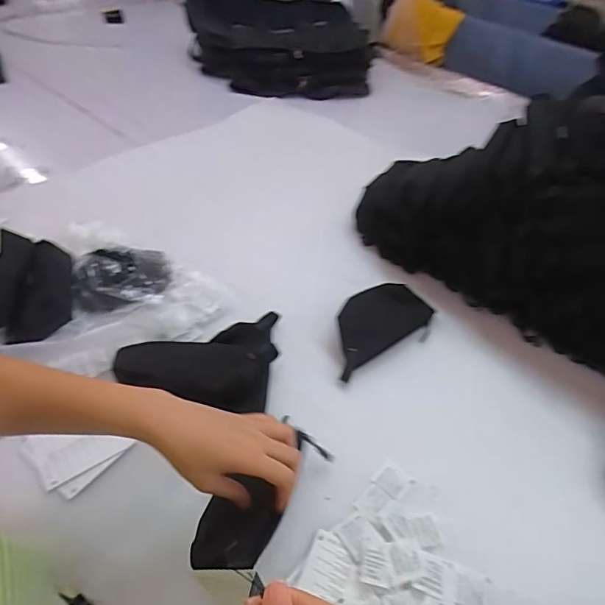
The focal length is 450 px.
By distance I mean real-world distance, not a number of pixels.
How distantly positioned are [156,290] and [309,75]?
103.6 centimetres

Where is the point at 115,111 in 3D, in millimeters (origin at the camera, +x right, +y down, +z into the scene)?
(-501, -510, 1196)

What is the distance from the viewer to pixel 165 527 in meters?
0.475

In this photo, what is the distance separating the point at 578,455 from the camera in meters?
0.575

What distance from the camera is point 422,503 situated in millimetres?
524

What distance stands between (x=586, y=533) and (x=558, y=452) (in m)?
0.096

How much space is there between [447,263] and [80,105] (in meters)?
1.067

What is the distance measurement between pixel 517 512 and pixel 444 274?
41.0cm

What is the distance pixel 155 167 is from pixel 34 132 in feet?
1.222

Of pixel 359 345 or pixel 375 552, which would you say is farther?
pixel 359 345

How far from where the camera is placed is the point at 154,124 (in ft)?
3.647

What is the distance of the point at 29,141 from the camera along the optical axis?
115.7cm

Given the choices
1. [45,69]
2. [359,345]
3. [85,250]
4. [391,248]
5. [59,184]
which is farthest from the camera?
[45,69]

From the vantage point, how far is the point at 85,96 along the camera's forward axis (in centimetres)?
123.6

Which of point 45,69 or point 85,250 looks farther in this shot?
point 45,69

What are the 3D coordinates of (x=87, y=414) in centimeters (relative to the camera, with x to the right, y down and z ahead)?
(-18.9, 9.8, 39.2)

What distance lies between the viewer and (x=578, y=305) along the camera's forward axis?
2.228ft

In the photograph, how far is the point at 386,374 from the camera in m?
0.663

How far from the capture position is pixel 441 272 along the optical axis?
812 millimetres

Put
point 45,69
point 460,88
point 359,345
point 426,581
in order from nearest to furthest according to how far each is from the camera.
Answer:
point 426,581, point 359,345, point 45,69, point 460,88

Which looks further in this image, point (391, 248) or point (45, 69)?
point (45, 69)

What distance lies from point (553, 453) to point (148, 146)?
1054 millimetres

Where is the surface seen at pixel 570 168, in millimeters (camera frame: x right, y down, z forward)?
(352, -176, 587)
